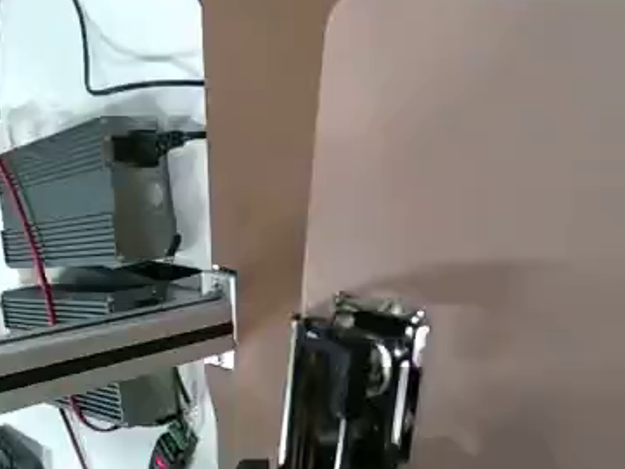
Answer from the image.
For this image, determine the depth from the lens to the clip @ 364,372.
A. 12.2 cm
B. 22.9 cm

A

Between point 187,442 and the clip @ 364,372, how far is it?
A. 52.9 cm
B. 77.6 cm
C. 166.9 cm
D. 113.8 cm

A

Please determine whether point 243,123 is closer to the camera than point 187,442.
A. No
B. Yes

B

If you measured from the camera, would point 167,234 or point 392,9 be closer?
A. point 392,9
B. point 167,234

A

